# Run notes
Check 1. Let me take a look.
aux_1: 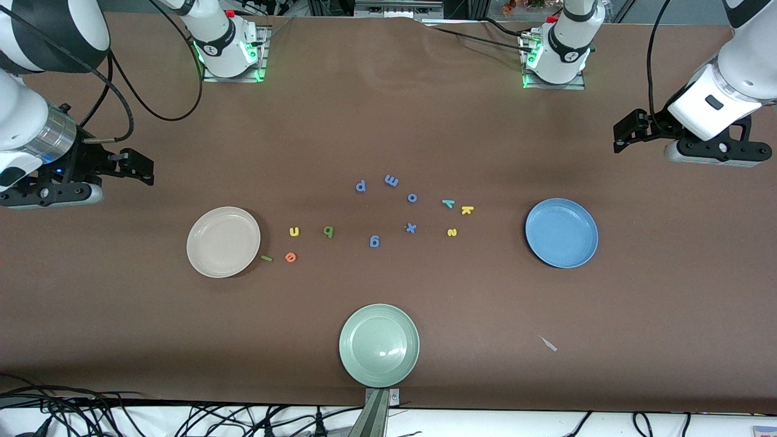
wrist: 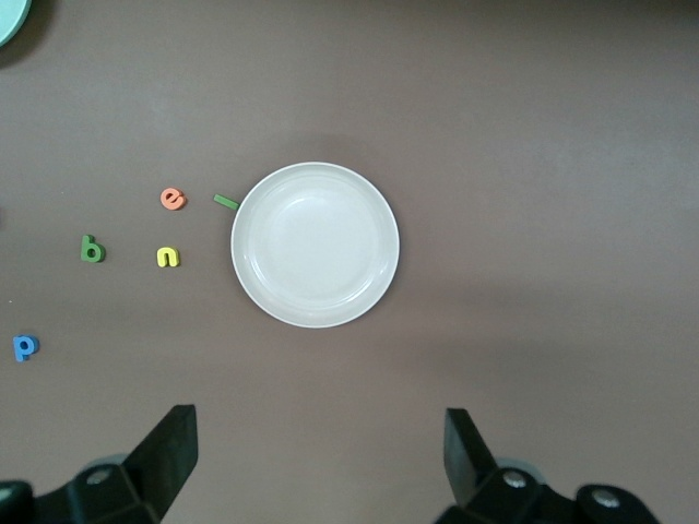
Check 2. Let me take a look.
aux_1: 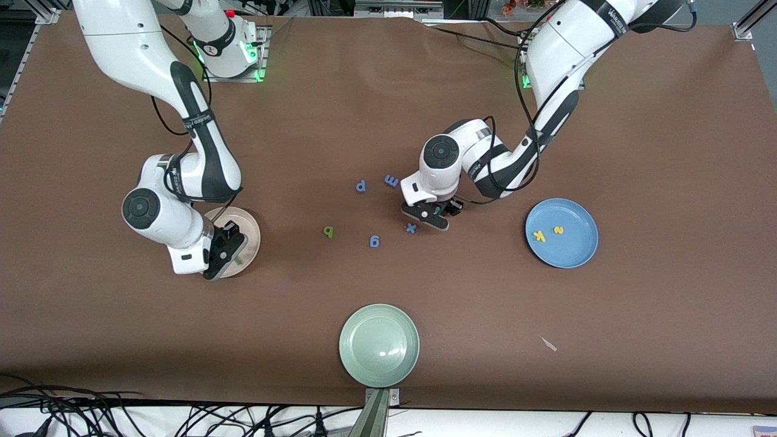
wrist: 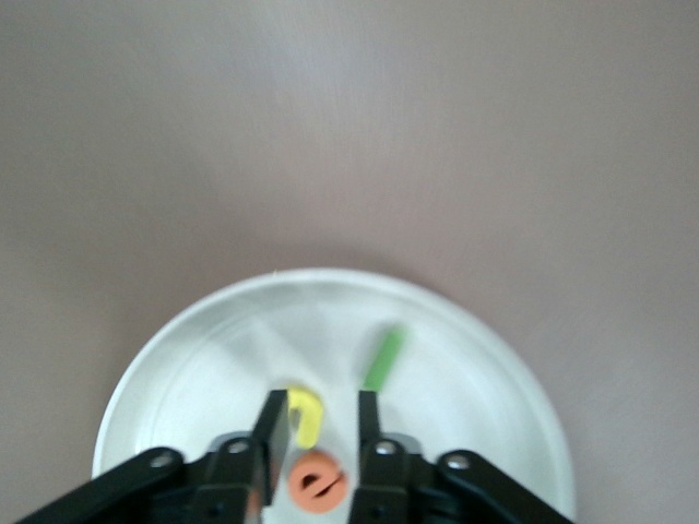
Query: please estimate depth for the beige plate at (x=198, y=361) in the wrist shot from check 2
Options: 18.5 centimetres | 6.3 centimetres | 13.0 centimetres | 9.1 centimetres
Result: 18.5 centimetres
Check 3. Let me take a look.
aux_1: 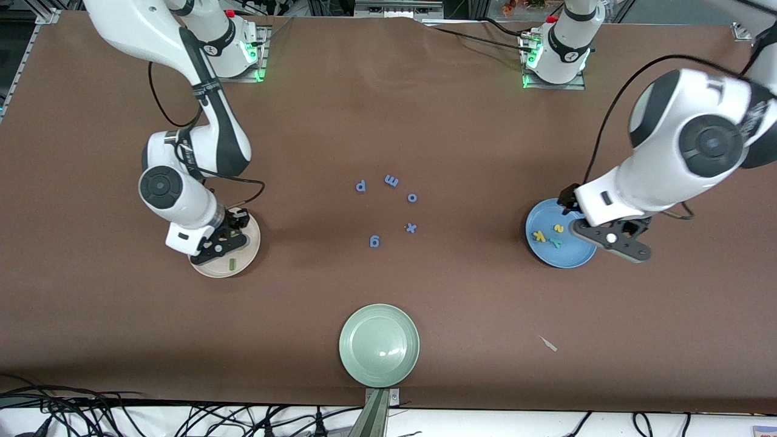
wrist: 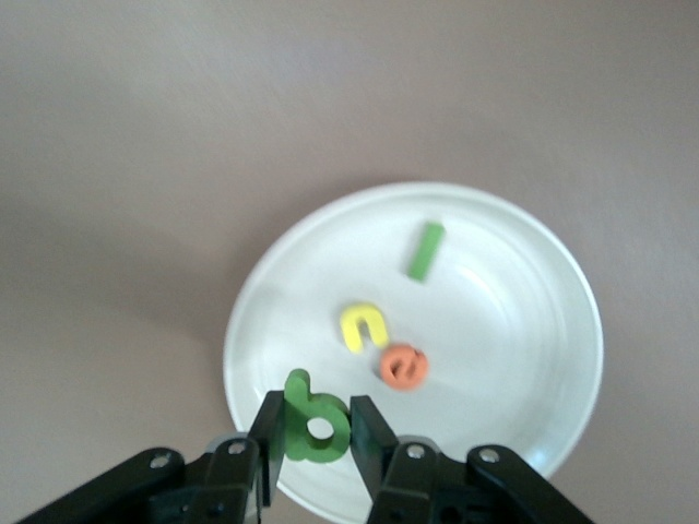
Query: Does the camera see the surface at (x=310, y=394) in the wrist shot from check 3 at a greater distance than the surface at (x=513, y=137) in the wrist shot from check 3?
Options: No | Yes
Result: No
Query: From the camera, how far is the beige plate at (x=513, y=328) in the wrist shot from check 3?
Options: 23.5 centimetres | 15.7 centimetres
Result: 23.5 centimetres
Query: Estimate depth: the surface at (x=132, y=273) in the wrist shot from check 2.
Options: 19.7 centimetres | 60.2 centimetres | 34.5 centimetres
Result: 19.7 centimetres
